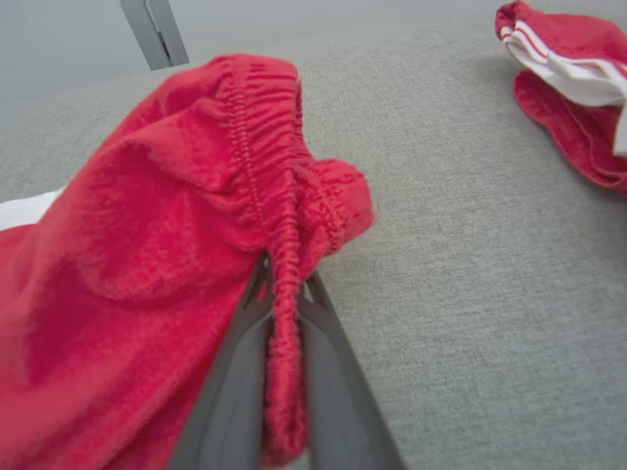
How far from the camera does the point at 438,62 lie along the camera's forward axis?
9.90 inches

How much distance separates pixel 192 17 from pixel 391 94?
480mm

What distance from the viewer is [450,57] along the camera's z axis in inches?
10.05

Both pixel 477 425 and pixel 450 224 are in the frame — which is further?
pixel 450 224

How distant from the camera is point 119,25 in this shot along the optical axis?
50.6 cm

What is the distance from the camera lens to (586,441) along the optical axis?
113 millimetres

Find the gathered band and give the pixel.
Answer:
(283, 261)

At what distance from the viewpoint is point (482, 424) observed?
11.6 cm

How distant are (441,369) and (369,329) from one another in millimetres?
29

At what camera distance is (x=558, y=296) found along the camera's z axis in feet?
0.46

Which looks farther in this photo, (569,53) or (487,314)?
(569,53)

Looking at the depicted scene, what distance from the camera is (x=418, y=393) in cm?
12.2

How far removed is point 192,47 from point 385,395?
0.64 m

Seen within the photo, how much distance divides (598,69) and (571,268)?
0.334 feet

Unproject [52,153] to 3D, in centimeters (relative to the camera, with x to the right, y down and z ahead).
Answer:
(-19.7, -6.2, 22.0)

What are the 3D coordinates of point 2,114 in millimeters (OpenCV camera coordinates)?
(-319, -125, 289)

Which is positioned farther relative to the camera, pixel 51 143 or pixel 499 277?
pixel 51 143

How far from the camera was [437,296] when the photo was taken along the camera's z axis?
0.462 feet
